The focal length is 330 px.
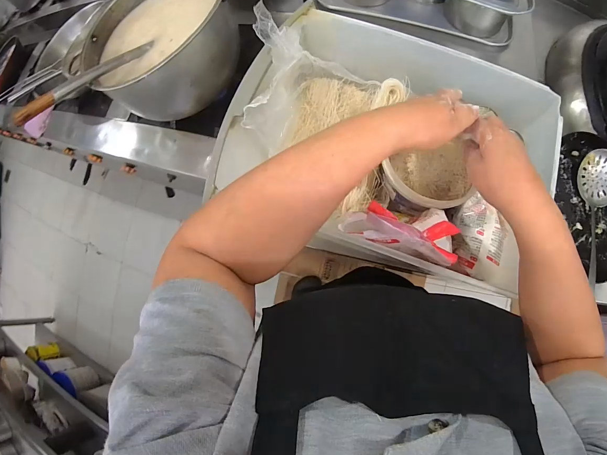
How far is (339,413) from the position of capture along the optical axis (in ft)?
0.556

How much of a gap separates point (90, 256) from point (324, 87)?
1.644 metres

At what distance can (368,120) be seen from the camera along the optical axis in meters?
0.257

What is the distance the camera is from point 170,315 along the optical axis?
0.689 ft

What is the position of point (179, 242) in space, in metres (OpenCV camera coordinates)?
(-0.111, 0.014, 0.276)

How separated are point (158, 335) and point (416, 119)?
0.266 metres

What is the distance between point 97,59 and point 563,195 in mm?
965

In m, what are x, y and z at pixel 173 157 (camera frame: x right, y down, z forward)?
(-0.345, -0.174, 0.786)

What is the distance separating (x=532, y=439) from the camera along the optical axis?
5.58 inches

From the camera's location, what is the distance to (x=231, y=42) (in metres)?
0.548

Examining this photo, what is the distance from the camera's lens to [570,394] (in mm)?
185

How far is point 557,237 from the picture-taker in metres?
0.231

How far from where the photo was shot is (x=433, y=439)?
143mm

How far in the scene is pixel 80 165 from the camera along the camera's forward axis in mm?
1317

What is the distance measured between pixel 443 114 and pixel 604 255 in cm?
50.8

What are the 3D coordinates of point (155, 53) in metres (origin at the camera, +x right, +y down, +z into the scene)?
(-0.285, -0.307, 0.489)
